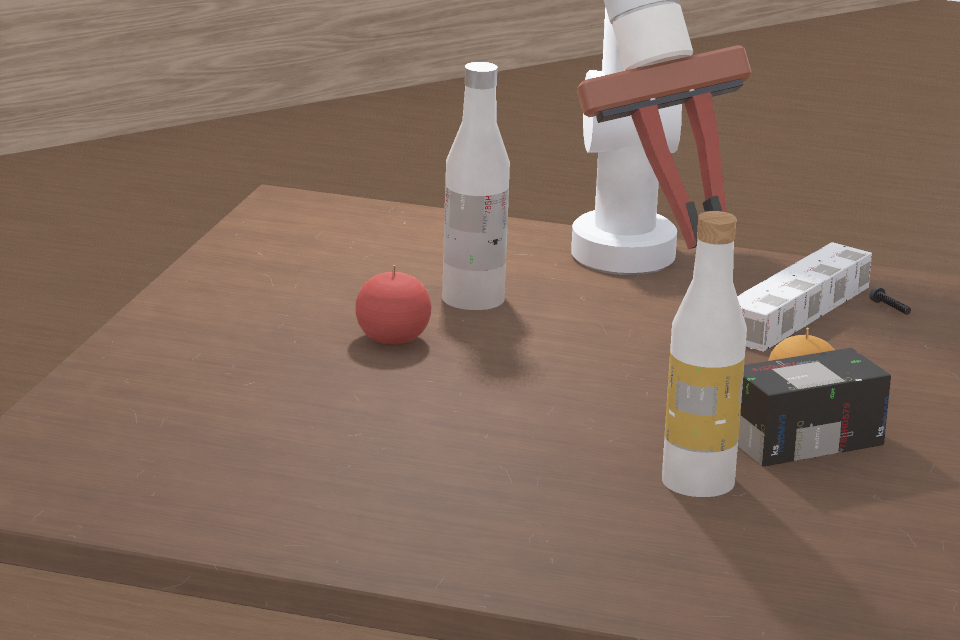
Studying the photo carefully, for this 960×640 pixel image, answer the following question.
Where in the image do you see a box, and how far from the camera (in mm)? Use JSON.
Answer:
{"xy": [803, 293], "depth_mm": 2415}

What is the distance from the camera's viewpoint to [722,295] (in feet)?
6.708

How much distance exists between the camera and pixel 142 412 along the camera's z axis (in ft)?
7.260

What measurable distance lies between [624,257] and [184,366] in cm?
47.6

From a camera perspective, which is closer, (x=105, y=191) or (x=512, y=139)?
(x=105, y=191)

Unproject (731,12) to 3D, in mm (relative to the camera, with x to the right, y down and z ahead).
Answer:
(626, -765, 6429)

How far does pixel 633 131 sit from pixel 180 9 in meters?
3.185

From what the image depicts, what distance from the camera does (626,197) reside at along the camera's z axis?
2532 millimetres

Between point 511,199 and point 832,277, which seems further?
point 511,199

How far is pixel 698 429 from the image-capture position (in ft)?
6.810

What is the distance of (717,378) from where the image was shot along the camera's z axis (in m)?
2.058

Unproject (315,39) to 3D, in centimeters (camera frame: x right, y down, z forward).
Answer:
(-36.7, -62.6, 576.4)

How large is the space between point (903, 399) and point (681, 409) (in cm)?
30.2

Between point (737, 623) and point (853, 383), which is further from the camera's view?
point (853, 383)

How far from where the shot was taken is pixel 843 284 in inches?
97.74

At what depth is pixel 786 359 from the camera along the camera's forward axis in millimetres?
2197

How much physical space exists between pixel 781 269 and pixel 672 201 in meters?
0.495

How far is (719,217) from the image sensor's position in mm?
2037
